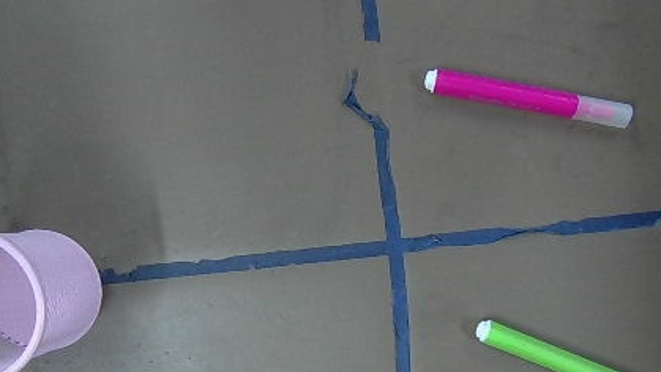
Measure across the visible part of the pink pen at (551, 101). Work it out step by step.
Real span ~ 13.5 cm
Endpoints: (425, 78), (631, 116)
Span in pixels = sqrt((631 - 425)**2 + (116 - 78)**2) = 209 px
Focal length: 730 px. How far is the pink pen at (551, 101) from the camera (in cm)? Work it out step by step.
Distance from the camera = focal length * real span / span in pixels = 730 * 13.5 / 209 = 47.2 cm
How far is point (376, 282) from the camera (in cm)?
49.0
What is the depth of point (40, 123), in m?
0.48
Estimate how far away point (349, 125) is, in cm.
48.0
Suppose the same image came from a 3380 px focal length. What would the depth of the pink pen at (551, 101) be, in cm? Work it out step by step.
Distance from the camera = focal length * real span / span in pixels = 3380 * 13.5 / 209 = 218.3 cm
